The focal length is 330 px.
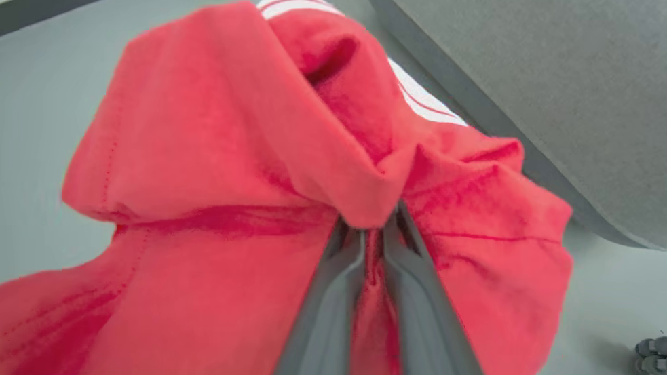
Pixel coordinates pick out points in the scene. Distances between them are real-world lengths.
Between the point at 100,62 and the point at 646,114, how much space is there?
0.62m

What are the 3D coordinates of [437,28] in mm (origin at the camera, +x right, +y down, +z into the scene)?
(126, -192, 382)

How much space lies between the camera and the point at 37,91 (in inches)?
16.55

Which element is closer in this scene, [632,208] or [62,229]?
[632,208]

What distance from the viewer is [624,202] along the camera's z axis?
0.32 meters

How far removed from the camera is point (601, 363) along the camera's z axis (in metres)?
0.39

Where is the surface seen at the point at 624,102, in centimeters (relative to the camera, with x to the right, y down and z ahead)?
(26.2, -7.6, 26.5)

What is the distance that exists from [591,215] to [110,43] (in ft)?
2.17

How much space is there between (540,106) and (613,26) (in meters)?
0.10

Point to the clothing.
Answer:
[237,159]

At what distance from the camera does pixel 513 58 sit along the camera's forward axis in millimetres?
325

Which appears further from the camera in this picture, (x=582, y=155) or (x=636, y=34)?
(x=582, y=155)

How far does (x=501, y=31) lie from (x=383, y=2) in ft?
0.61

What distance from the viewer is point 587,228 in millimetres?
412

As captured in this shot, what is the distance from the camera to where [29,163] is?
1.278 ft

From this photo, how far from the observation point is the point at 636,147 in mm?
277

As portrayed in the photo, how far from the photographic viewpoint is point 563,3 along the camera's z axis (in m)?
0.26

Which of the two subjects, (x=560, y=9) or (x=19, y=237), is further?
(x=19, y=237)
